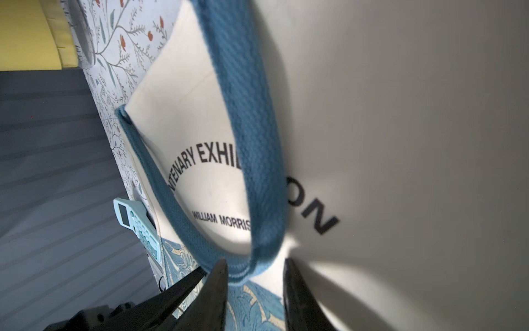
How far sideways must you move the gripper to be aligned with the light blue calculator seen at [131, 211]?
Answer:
left by 274mm
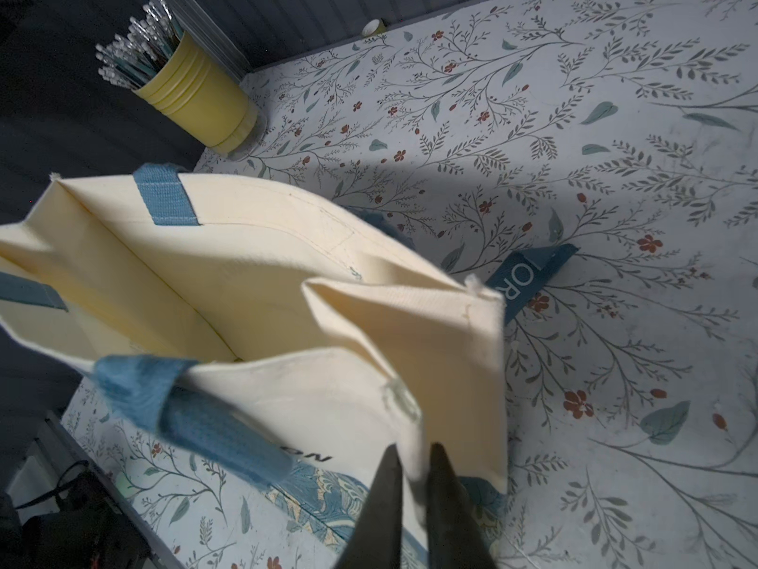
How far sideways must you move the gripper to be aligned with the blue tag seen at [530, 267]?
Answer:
right by 96mm
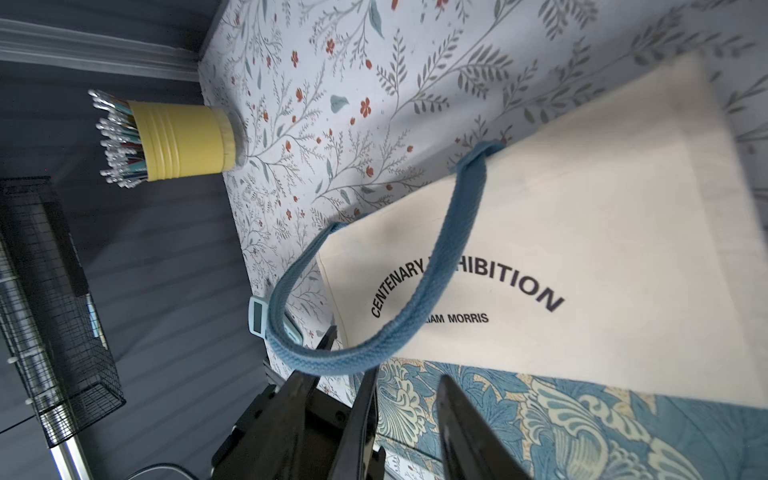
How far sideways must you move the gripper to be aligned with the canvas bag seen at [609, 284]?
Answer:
right by 126mm
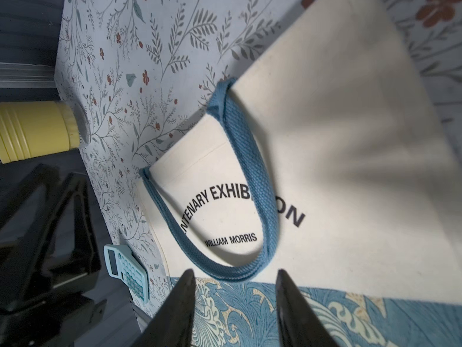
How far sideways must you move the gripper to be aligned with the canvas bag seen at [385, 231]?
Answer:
right by 91mm
